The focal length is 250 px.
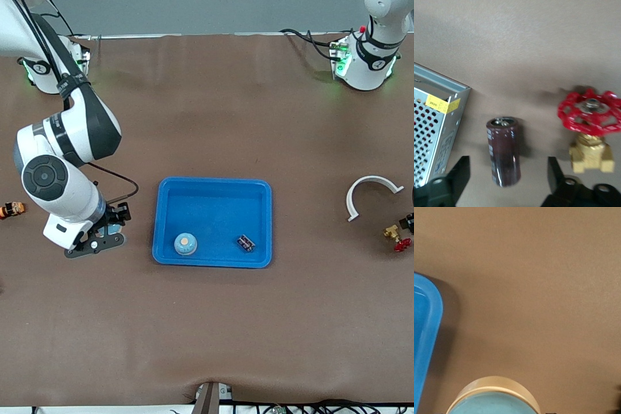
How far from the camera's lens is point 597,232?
0.303 metres

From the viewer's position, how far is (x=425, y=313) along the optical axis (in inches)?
12.21

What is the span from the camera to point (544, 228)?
302 mm

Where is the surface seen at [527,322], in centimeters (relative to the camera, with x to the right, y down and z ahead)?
(1.3, 1.5, 31.5)

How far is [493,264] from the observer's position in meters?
0.307

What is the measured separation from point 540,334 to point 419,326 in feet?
0.500

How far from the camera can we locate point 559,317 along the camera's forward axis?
314 millimetres

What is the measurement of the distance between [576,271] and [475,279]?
0.396ft

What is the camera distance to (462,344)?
31.8 cm

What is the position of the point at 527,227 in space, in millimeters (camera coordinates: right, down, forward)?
(11, -96, 302)

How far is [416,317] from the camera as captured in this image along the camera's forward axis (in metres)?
0.311

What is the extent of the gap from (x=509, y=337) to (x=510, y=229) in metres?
0.130

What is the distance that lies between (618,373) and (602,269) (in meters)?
0.133

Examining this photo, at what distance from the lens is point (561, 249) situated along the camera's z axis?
305mm

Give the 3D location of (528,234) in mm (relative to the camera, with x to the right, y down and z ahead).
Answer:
(13, -88, 303)

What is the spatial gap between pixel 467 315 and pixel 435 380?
0.099 m

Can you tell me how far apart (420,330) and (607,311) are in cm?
23.4

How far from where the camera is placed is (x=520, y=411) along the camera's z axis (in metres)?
0.120
